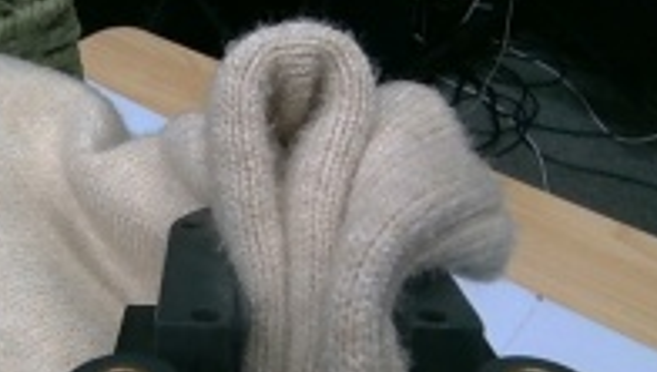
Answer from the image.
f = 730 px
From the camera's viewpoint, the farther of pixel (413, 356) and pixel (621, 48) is pixel (621, 48).
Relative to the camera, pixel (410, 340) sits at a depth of 81 millimetres.
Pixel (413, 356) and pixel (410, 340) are 2 millimetres apart.
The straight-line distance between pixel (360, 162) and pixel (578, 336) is 254 millimetres.
